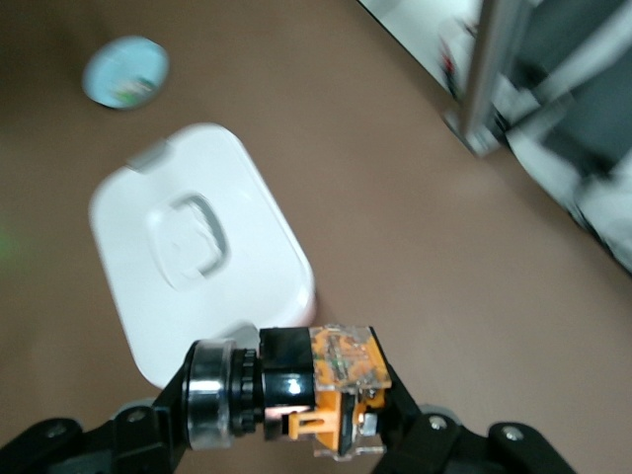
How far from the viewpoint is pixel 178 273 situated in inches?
18.70

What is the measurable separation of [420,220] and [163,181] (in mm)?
382

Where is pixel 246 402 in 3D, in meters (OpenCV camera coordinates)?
(-0.022, 0.050, 0.117)

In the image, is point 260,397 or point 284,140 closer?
point 260,397

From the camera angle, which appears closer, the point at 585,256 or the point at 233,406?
the point at 233,406

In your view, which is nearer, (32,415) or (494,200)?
(494,200)

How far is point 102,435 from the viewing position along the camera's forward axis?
0.110 m

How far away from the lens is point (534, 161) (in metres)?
0.569

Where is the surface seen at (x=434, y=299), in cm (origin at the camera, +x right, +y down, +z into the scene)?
(16.7, 8.7, 54.7)

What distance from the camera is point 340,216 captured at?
625mm

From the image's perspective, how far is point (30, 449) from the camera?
96 millimetres

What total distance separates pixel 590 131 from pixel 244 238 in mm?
444

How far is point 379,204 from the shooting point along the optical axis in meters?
0.617

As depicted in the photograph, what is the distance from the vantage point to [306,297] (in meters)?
0.439

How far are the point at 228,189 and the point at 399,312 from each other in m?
0.295

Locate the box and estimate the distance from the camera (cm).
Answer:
(194, 276), 46.9 cm

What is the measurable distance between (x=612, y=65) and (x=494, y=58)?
0.133m

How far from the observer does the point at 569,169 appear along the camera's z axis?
1.723 ft
